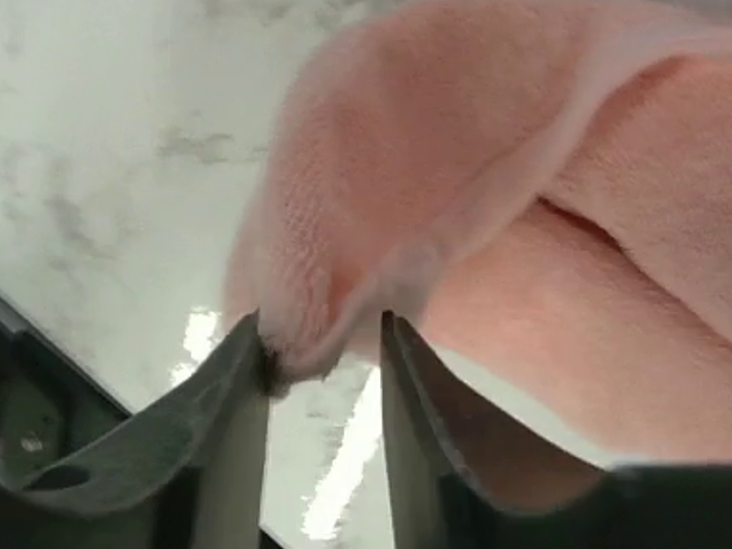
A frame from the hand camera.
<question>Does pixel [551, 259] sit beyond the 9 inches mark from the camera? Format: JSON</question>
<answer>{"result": false}</answer>
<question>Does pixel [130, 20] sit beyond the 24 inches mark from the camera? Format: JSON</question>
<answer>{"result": false}</answer>
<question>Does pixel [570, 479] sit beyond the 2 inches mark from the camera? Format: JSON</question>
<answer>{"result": true}</answer>
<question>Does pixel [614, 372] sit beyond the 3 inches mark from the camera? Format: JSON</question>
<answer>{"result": true}</answer>
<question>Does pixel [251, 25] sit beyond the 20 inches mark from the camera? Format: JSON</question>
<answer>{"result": false}</answer>
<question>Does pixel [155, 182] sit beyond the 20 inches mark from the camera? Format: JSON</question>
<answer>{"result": false}</answer>
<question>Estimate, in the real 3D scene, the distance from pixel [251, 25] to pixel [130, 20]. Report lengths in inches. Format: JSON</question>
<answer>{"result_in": 2.4}</answer>
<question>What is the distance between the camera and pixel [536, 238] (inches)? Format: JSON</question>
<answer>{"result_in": 7.3}</answer>
